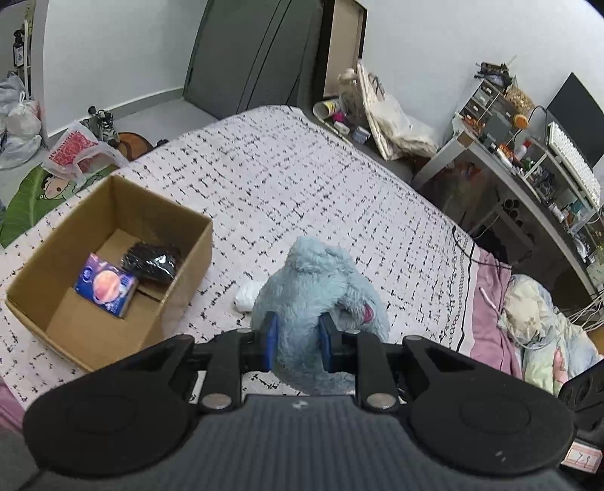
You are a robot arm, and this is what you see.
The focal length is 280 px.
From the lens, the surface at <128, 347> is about 25.4 cm away.
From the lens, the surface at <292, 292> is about 14.9 cm away.
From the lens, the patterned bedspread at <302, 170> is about 56.5 cm away.
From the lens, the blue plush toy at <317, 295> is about 14.7 cm away.
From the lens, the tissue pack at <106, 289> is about 26.0 cm away.
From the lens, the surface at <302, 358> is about 13.8 cm away.
